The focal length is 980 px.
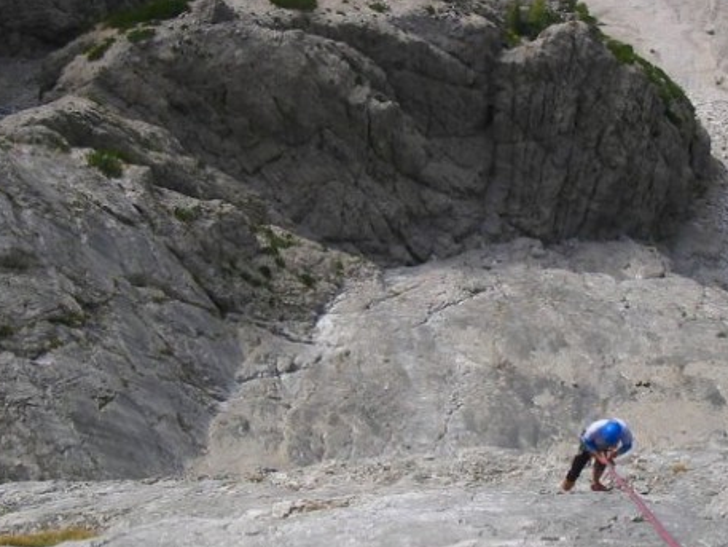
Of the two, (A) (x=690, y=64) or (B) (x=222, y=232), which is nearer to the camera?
(B) (x=222, y=232)

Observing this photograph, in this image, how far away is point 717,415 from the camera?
101 feet

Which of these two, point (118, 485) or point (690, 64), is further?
point (690, 64)

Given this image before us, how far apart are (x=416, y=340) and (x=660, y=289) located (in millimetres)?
10658

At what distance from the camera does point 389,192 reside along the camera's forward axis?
42.0 meters

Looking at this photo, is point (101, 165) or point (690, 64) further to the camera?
point (690, 64)

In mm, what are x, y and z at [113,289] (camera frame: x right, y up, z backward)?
(-7402, -480, -29458)

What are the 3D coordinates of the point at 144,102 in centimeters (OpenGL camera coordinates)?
(-873, 678, -3971)

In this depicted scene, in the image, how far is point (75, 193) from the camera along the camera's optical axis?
104 ft

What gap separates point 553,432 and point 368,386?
5.91 meters

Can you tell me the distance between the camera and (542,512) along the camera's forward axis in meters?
13.9

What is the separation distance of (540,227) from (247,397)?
19806 millimetres

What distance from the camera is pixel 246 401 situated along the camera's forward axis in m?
29.3

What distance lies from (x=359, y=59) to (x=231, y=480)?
86.5 ft

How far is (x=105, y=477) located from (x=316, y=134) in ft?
70.0

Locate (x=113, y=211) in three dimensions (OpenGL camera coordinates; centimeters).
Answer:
(-802, 199, -3200)

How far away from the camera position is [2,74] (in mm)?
45086

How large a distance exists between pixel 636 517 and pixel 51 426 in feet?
50.2

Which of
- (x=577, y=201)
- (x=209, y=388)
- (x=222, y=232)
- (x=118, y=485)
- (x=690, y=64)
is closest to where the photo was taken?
(x=118, y=485)

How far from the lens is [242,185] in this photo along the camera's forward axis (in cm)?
3918

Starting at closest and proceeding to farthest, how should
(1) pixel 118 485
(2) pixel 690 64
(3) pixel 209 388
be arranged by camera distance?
(1) pixel 118 485 < (3) pixel 209 388 < (2) pixel 690 64

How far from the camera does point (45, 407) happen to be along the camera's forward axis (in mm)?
24152

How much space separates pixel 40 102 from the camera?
136 ft
